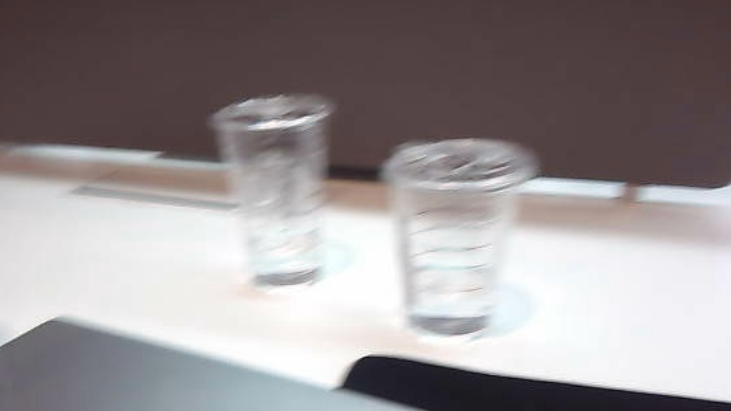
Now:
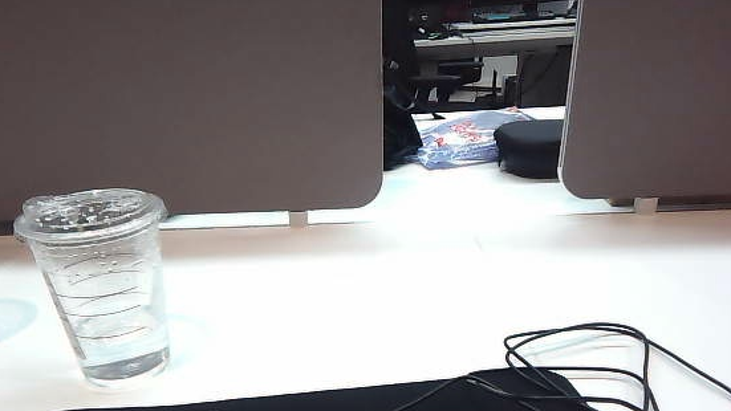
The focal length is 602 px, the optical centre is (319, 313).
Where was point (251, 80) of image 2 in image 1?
[613, 33]
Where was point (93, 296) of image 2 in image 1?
[436, 247]
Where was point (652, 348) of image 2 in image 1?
out of view
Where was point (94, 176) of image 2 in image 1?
[415, 129]
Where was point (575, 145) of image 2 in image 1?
out of view
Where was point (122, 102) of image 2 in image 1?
[462, 54]
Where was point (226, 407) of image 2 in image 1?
[560, 389]
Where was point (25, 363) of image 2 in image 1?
[349, 302]
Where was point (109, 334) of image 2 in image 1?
[444, 289]
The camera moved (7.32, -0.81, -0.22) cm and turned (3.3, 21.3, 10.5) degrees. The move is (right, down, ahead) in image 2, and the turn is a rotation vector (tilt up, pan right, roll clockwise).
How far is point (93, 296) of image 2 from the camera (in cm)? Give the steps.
Match in image 1: (436, 247)
Lens distortion: small
Corrected for the turn = (436, 247) rotated by (-3.3, -21.3, -10.5) degrees = (200, 283)
Disparity in x = 200 - 93 = 107 px
Pixels from centre = 200 - 319 = -119 px
Depth = (focal length * move right - pixels from centre * move ahead) / disparity = (602 * 7.32 - (-119) * (-0.22)) / 107 = (4406.64 - 26.18) / 107 = 4380.46 / 107 = 40.9 cm
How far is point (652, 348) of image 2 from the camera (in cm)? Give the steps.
Match in image 1: out of view, so can't triangulate
Depth by eye ≈ 44.6 cm
